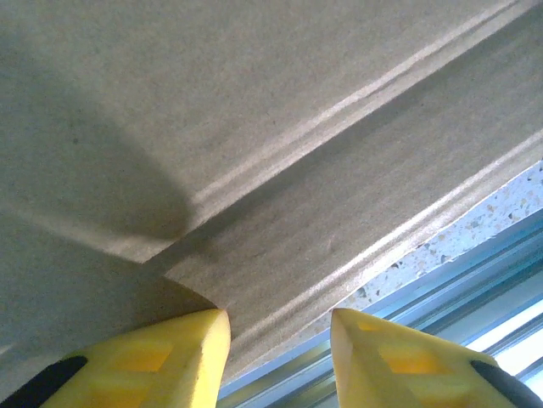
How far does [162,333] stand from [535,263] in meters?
0.151

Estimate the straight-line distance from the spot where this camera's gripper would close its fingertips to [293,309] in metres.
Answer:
0.009

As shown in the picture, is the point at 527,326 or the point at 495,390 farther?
the point at 527,326

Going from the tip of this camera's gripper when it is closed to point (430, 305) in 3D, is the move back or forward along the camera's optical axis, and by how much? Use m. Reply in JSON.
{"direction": "forward", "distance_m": 0.031}

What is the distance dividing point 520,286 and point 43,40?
17.9 cm

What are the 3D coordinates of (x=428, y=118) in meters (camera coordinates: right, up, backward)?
(0.044, 0.024, -0.093)

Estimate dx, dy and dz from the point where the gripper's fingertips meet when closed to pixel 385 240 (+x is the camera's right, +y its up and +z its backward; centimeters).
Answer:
(3.4, 2.3, -1.0)

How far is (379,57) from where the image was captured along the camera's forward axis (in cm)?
8.3

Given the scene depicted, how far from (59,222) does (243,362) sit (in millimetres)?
65

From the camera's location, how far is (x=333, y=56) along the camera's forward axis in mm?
79

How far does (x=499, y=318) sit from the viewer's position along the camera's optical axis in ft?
0.455

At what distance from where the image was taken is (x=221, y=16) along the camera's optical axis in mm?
69

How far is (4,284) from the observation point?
0.072 metres

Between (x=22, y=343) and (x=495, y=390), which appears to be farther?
(x=22, y=343)

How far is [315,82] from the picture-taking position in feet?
0.262

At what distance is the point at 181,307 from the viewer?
0.088 metres

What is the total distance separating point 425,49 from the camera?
0.086 metres

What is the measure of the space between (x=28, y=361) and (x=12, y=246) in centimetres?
3.2

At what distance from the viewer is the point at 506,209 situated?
0.117m

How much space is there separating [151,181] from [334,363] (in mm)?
65

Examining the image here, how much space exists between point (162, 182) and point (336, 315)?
0.178ft

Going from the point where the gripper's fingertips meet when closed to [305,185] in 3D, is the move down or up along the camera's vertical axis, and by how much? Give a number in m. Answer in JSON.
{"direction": "up", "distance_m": 0.039}

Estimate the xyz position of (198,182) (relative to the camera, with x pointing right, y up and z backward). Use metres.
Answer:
(-0.017, 0.005, -0.079)

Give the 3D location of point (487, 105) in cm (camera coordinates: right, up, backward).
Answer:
(6.5, 2.9, -9.9)

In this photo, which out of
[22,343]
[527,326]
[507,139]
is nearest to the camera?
[22,343]

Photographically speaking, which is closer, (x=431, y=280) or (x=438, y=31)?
(x=438, y=31)

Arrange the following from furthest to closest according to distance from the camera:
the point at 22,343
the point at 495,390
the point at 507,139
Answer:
1. the point at 507,139
2. the point at 22,343
3. the point at 495,390
